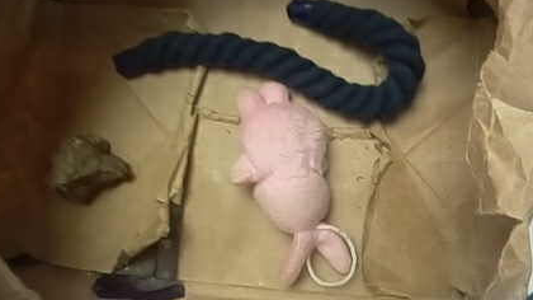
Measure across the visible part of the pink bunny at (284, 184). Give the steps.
Real span ~ 10.0 cm
Endpoints: (266, 82), (301, 271)
Span in pixels = sqrt((301 - 266)**2 + (271 - 82)**2) = 192 px
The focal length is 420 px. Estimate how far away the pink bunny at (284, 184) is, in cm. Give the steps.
Distance = focal length * real span / span in pixels = 420 * 10.0 / 192 = 21.9 cm
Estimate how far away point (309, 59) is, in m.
0.23
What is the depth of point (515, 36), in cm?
12.0
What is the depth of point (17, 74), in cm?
22.2
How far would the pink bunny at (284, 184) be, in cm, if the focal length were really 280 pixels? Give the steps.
Distance = focal length * real span / span in pixels = 280 * 10.0 / 192 = 14.6 cm
